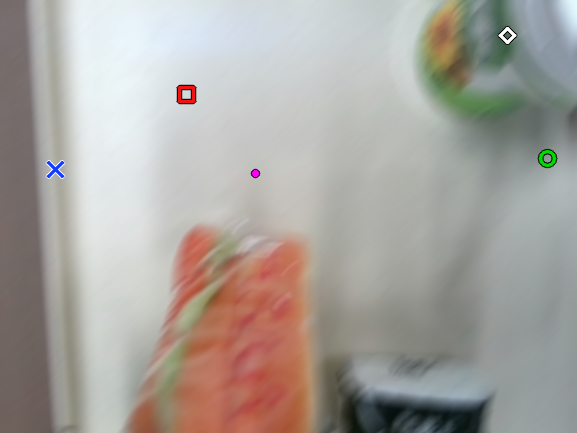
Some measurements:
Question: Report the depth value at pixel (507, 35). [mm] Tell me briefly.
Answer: The distance from the camera to pixel (507, 35) is 118 mm.

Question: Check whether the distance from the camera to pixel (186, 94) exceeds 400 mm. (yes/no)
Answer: no

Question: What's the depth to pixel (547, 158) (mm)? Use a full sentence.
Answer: The estimated depth of pixel (547, 158) from the camera is 188 mm.

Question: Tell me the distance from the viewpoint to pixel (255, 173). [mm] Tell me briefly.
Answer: From the lens, pixel (255, 173) is about 180 mm away.

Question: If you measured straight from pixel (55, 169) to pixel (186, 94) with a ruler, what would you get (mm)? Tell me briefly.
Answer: Pixel (55, 169) and pixel (186, 94) are 57 mm apart.

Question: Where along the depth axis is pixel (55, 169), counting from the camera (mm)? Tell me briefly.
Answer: The picture puts pixel (55, 169) at a depth of 169 mm.

